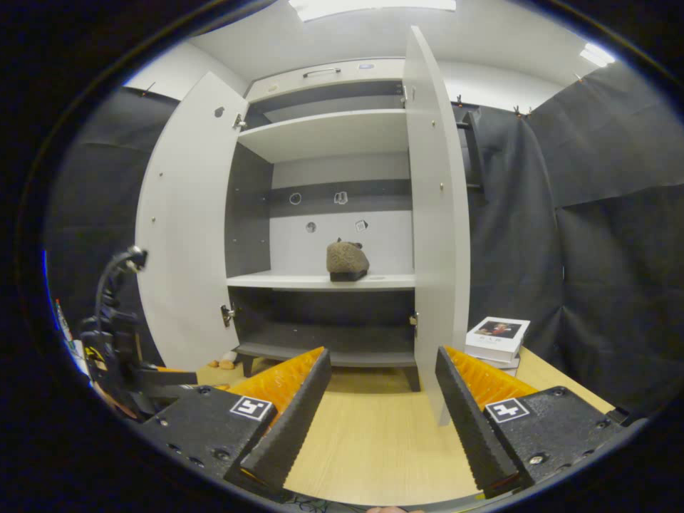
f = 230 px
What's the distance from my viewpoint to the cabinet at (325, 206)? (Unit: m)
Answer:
0.754
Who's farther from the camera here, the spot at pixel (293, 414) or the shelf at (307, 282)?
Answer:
shelf at (307, 282)
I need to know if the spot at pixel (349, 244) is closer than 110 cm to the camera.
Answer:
yep
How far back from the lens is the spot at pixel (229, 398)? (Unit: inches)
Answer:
2.8
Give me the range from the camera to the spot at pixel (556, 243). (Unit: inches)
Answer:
28.9
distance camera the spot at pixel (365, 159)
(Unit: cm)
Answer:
71.3
